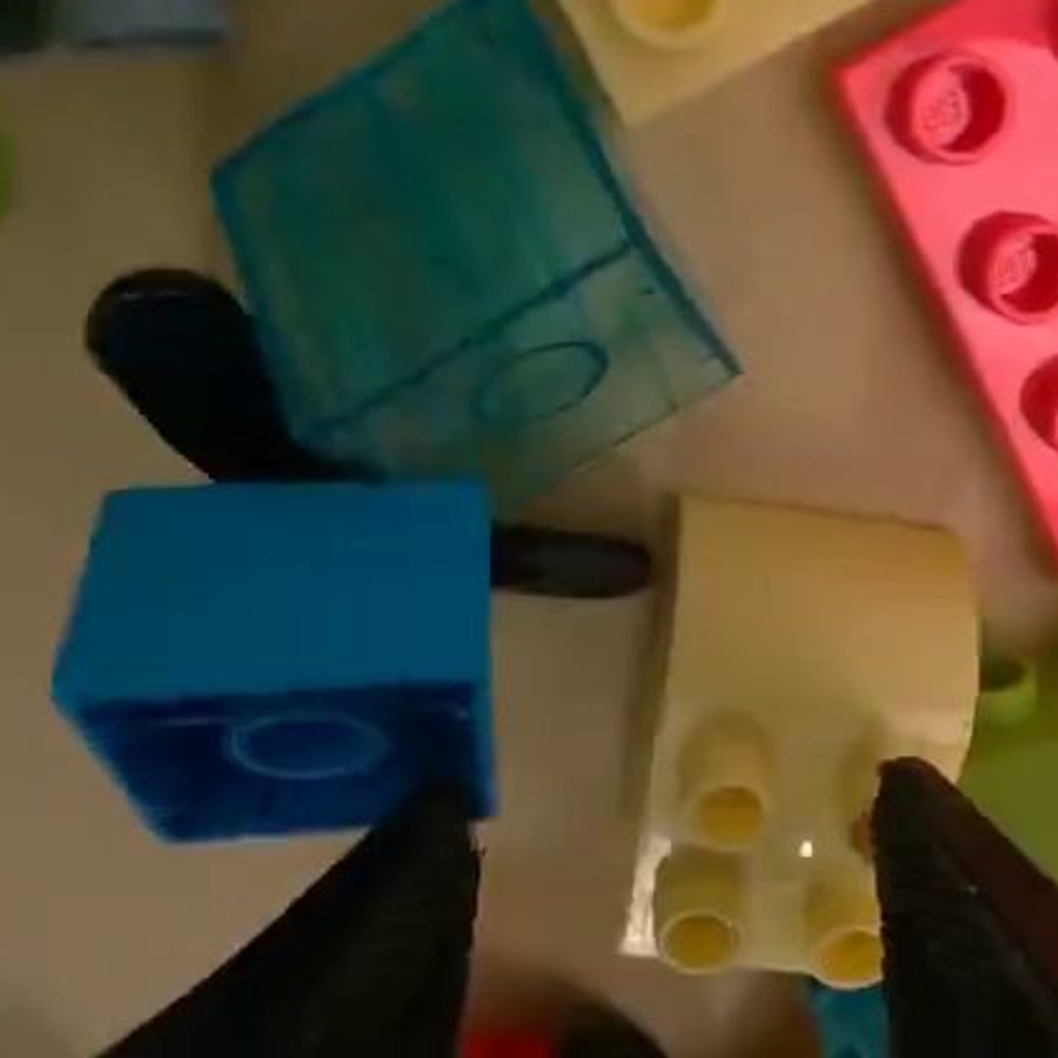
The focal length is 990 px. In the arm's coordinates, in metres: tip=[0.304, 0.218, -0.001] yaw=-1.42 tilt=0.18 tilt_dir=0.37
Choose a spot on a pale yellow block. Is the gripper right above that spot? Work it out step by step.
Pale yellow block: at (825, 634)
Spot straight below the gripper: (677, 820)
Offset right in the picture: about 0.015 m
Offset up in the picture: about 0.017 m
Picture right, in the arm's axes = (cos(yaw), sin(yaw)) = (cos(-1.42), sin(-1.42)) = (0.150, -0.989)
Picture up, in the arm's axes = (-sin(yaw), cos(yaw)) = (0.989, 0.150)
Move = offset right * picture right + offset up * picture up = 0.015 * (0.150, -0.989) + 0.017 * (0.989, 0.150) = (0.019, -0.012) m
Target = tip + move = (0.304, 0.218) + (0.019, -0.012) = (0.323, 0.206) m
Distance to move = sqrt(0.019^2 + (-0.012)^2) = 0.022 m
Lined up (within 0.02 m)? 0.022 >= 0.02, so no
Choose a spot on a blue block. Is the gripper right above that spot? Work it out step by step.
Blue block: at (280, 649)
Spot straight below the gripper: (677, 820)
Offset right in the picture: about -0.031 m
Offset up in the picture: about 0.023 m
Picture right, in the arm's axes = (cos(yaw), sin(yaw)) = (cos(-1.42), sin(-1.42)) = (0.150, -0.989)
Picture up, in the arm's axes = (-sin(yaw), cos(yaw)) = (0.989, 0.150)
Move = offset right * picture right + offset up * picture up = -0.031 * (0.150, -0.989) + 0.023 * (0.989, 0.150) = (0.018, 0.034) m
Target = tip + move = (0.304, 0.218) + (0.018, 0.034) = (0.322, 0.252) m
Distance to move = sqrt(0.018^2 + 0.034^2) = 0.038 m
Lined up (within 0.02 m)? 0.038 >= 0.02, so no
